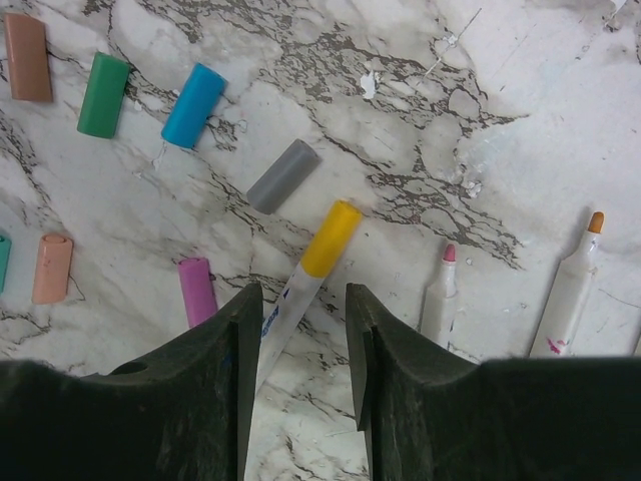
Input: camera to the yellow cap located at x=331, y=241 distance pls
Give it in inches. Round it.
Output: 6 in
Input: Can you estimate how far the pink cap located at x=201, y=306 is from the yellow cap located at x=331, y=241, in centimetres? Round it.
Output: 6 cm
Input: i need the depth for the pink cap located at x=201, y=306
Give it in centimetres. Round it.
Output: 17 cm
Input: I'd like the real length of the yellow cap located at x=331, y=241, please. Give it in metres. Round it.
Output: 0.03 m
